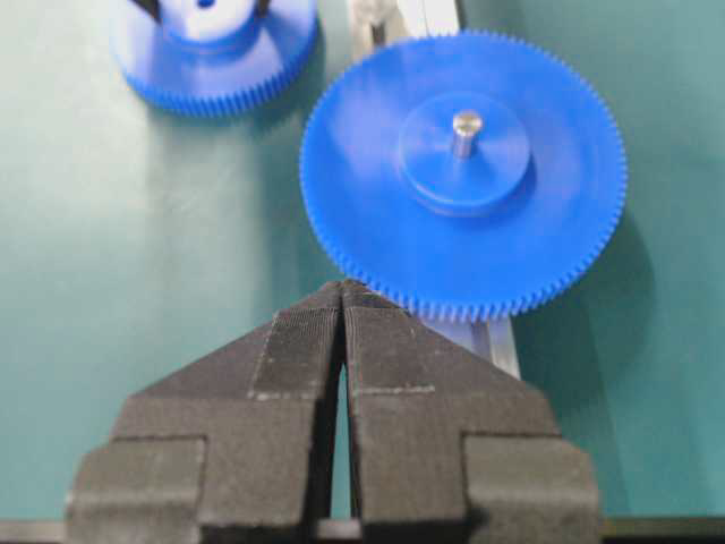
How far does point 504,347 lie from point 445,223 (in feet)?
0.213

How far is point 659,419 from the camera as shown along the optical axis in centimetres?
34.1

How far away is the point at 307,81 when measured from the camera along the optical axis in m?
0.420

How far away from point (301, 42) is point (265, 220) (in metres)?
0.105

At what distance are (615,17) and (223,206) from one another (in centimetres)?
25.1

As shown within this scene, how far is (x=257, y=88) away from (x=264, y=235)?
0.276 ft

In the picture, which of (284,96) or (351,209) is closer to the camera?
(351,209)

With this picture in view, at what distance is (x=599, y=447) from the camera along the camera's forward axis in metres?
0.337

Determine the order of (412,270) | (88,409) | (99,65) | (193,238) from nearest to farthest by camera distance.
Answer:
(412,270), (88,409), (193,238), (99,65)

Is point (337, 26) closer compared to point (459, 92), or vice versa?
point (459, 92)

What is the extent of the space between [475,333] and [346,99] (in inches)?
4.98

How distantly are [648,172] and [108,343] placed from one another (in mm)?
292

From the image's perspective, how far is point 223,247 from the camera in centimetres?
38.3

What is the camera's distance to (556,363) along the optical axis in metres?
0.352

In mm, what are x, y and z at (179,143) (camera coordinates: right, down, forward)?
(-99, -77, 407)

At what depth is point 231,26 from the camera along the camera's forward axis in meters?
0.395

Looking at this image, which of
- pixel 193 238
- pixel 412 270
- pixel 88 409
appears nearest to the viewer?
pixel 412 270

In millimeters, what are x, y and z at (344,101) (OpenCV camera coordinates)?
(-6, -86, 348)

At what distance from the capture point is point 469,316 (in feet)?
1.045

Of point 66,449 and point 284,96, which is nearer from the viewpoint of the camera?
point 66,449

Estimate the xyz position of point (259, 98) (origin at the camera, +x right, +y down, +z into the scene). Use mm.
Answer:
(-55, -103, 411)

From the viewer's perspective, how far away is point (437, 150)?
1.080ft

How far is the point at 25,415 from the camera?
353 mm
